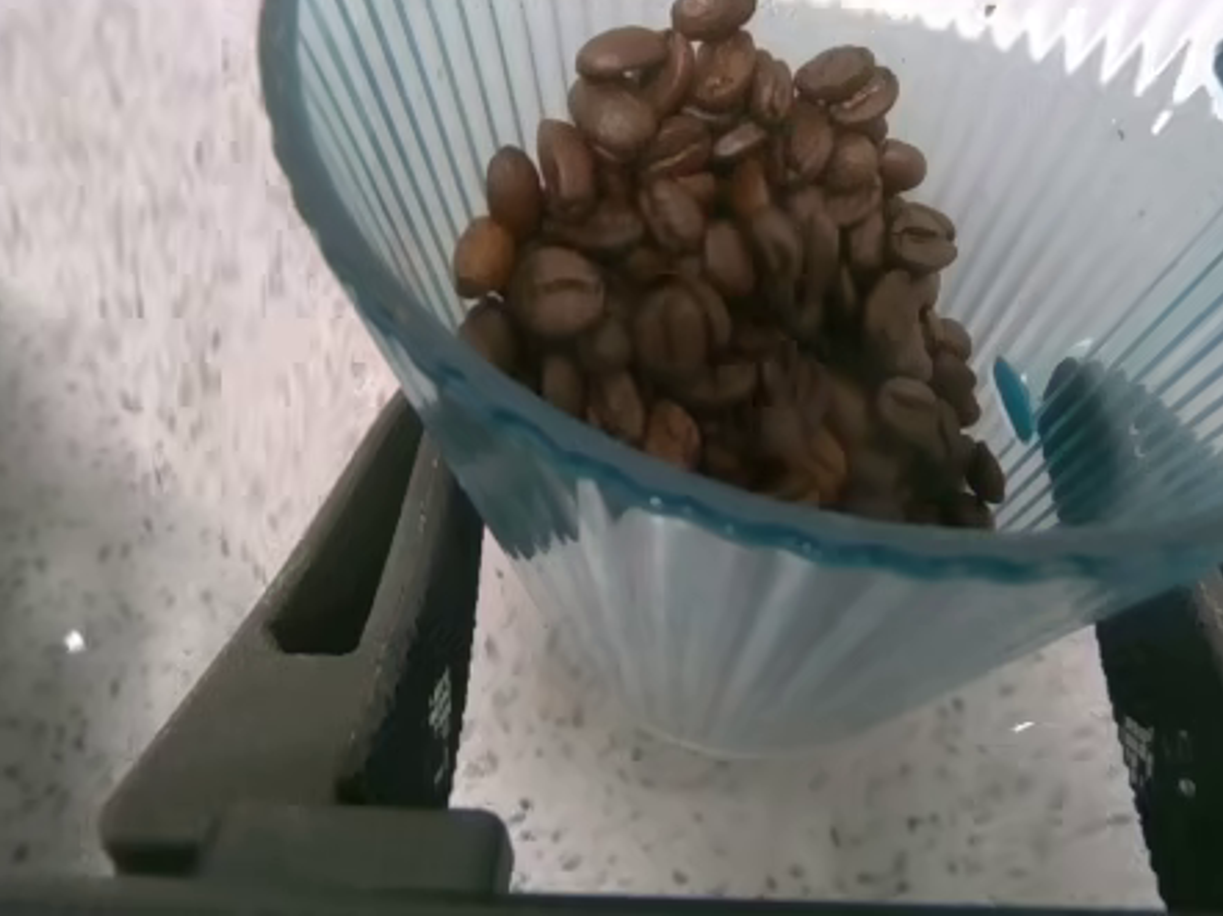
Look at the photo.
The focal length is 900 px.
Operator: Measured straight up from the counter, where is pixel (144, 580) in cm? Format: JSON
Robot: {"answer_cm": 0.0}
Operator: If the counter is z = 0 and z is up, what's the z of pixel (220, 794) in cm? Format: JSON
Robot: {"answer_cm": 11.9}
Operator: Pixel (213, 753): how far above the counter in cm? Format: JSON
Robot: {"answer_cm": 11.8}
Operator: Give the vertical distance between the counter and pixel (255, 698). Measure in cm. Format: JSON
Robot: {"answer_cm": 11.5}
